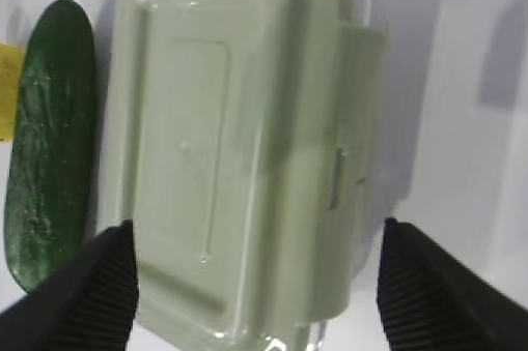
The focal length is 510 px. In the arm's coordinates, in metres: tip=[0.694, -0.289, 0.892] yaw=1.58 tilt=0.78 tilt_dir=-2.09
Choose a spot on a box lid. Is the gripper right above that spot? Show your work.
Box lid: pixel (238, 138)
Spot straight below the gripper: (321, 234)
Error right in the image: about -0.026 m
Error up in the image: about 0.027 m
Image right, in the arm's axes = (cos(yaw), sin(yaw)) = (cos(1.58), sin(1.58)) = (-0.009, 1.000)
Image up, in the arm's axes = (-sin(yaw), cos(yaw)) = (-1.000, -0.009)
Move = error right * image right + error up * image up = -0.026 * (-0.009, 1.000) + 0.027 * (-1.000, -0.009) = (-0.027, -0.026) m
Goal = tip + move = (0.694, -0.289) + (-0.027, -0.026) = (0.667, -0.315) m
Distance to move = sqrt((-0.027)^2 + (-0.026)^2) = 0.037 m
Lined up (within 0.02 m)? 0.037 >= 0.02, so no
